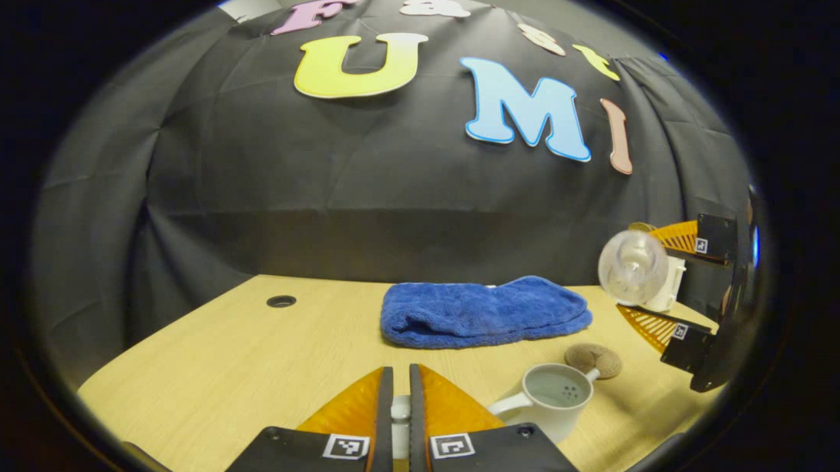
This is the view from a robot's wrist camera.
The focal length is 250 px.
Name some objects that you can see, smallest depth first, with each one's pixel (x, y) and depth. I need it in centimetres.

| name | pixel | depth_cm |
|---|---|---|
| blue towel | [418, 315] | 33.6 |
| blue letter M | [552, 100] | 44.4 |

